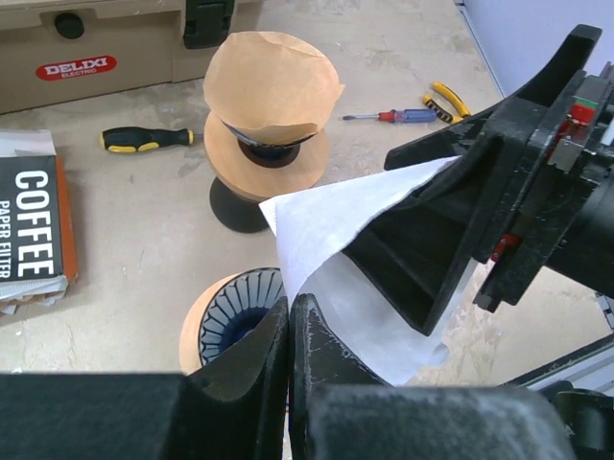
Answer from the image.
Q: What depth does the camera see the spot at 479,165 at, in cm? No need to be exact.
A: approximately 14 cm
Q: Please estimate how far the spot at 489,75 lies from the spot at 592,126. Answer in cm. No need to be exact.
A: approximately 71 cm
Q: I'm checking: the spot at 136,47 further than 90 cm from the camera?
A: nope
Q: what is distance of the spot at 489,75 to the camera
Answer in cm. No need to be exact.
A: approximately 74 cm
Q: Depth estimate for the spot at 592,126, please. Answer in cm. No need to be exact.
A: approximately 12 cm
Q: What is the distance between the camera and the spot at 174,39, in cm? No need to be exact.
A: approximately 47 cm
